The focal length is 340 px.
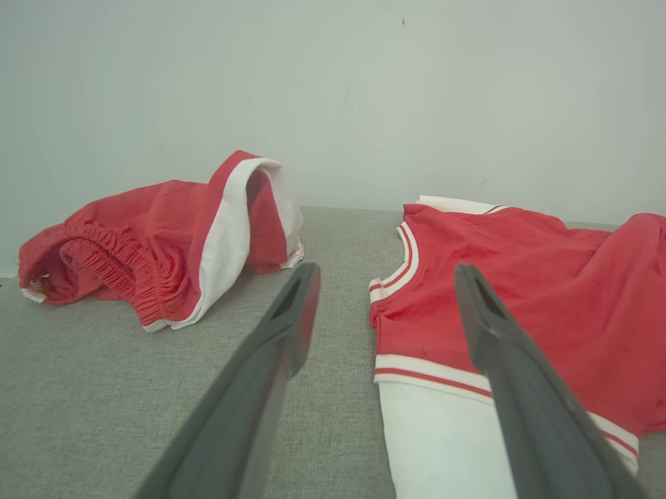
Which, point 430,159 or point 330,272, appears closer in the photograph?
point 330,272

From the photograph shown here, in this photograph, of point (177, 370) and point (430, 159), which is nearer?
point (177, 370)

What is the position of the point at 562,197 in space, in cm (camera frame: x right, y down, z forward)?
(44.5, -10.2, 61.3)

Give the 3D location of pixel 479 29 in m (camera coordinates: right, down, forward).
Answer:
(0.226, -0.344, 0.494)

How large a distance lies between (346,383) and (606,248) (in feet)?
1.01

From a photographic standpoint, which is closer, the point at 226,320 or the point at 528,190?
the point at 226,320

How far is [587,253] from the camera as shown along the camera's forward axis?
0.34 m

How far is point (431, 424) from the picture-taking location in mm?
192

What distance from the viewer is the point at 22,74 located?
0.57 meters

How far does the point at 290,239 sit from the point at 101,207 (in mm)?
165

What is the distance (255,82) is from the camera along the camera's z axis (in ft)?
1.82

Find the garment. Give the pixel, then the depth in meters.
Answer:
[590, 312], 0.245 meters

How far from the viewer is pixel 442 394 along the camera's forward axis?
20.4cm

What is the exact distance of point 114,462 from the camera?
0.19 meters

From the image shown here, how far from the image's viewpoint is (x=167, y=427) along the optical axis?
0.667 ft

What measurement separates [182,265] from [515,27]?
57.9 cm

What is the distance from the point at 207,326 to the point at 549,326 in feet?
0.82

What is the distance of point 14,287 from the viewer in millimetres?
327
